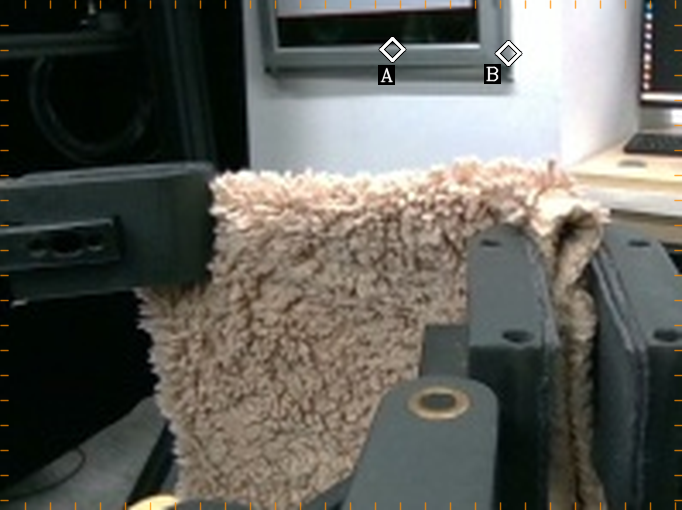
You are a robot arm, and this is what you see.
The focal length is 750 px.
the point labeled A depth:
1.5 m
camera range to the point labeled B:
1.4 m
